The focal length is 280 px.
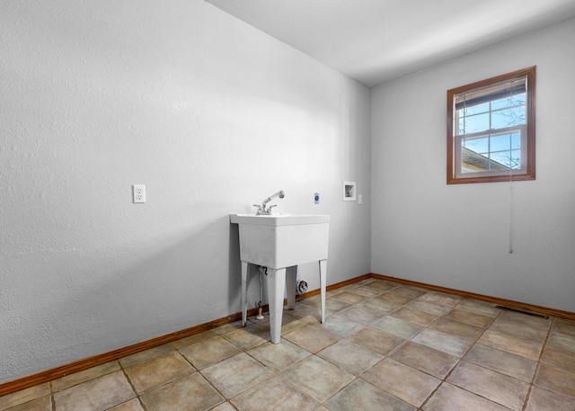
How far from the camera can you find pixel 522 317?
230cm

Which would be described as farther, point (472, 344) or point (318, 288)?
point (318, 288)

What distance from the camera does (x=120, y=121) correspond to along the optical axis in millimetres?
1699

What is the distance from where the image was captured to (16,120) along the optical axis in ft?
4.59

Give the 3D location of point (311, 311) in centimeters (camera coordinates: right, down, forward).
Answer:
(20, 91, 243)

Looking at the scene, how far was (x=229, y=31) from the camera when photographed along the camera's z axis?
86.0 inches

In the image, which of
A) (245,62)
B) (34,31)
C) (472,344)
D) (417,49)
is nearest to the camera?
(34,31)

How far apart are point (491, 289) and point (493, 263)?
248 millimetres

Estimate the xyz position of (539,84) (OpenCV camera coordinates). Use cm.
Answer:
(213, -102, 240)

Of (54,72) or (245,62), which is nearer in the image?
(54,72)

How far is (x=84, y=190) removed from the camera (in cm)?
158

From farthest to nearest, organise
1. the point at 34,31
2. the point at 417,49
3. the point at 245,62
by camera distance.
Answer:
the point at 417,49 → the point at 245,62 → the point at 34,31

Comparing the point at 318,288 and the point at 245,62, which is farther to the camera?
the point at 318,288

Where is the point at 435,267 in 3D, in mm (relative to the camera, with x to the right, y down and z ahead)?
(1585, 665, 3049)

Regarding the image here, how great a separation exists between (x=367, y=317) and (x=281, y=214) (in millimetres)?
1089

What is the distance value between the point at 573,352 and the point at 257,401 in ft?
6.29

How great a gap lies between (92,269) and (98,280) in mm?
70

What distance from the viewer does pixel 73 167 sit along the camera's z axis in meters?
1.55

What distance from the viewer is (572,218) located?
7.46 ft

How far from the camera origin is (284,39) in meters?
2.52

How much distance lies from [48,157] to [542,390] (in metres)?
2.73

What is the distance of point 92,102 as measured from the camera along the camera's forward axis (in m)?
1.60

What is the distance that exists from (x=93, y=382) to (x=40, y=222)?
0.86 meters
